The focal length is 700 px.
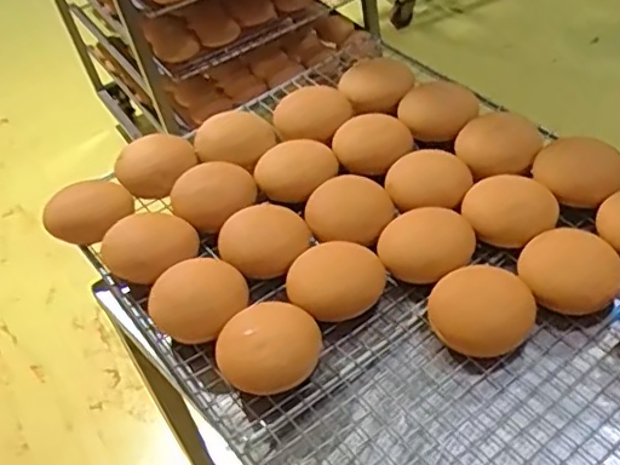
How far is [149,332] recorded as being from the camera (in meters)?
0.709

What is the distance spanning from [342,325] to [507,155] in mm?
292

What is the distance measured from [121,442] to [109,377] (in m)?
0.169

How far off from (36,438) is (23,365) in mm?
199

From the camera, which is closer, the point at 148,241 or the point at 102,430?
the point at 148,241

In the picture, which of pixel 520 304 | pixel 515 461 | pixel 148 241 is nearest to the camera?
pixel 515 461

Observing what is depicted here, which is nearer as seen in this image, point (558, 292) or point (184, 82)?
point (558, 292)

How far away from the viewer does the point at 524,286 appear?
0.655m

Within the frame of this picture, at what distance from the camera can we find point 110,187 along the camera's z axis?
854mm

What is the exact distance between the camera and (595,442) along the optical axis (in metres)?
0.580

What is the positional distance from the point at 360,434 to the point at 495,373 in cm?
13.7

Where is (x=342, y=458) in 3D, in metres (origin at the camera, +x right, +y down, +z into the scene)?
(0.028, 0.195, 0.600)

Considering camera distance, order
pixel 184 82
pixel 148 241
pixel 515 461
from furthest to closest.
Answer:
pixel 184 82, pixel 148 241, pixel 515 461

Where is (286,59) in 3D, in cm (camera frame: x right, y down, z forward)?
(-5.8, -43.0, 173.7)

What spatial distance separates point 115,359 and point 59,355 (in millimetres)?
181

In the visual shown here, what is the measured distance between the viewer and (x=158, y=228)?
0.799m

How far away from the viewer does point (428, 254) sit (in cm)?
71.4

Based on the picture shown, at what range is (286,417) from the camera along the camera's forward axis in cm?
63.0

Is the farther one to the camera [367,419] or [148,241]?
[148,241]

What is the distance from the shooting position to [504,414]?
610mm

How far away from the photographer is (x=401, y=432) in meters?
0.610

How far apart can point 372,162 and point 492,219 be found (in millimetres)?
183

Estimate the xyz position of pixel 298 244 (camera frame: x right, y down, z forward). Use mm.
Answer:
(-13, 13, 769)
